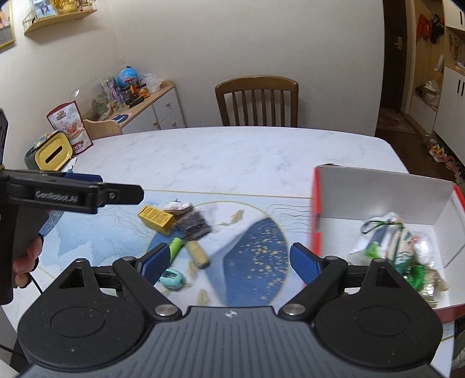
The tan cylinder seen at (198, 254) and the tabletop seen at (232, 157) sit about 288 mm from each other.
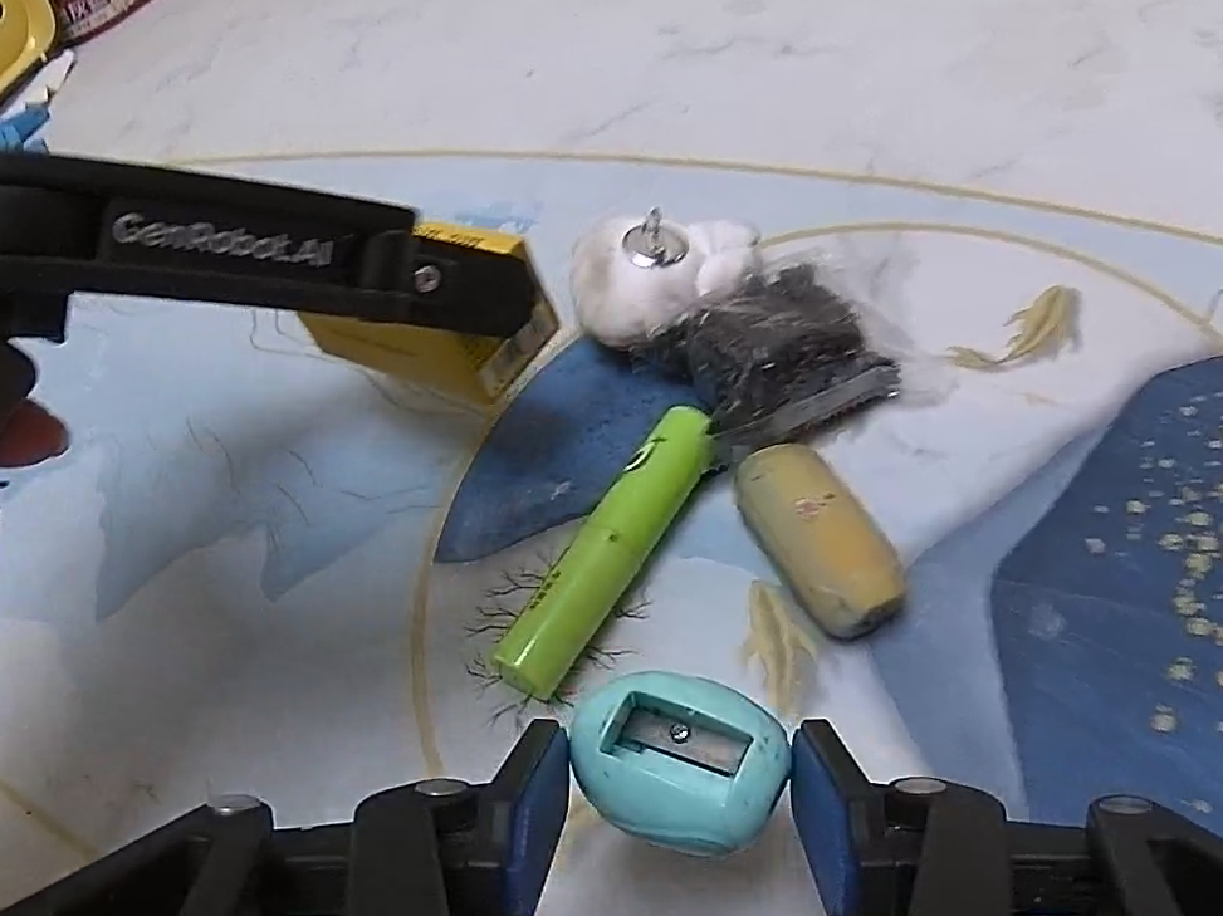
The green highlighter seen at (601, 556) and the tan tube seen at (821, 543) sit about 51 mm from each other.
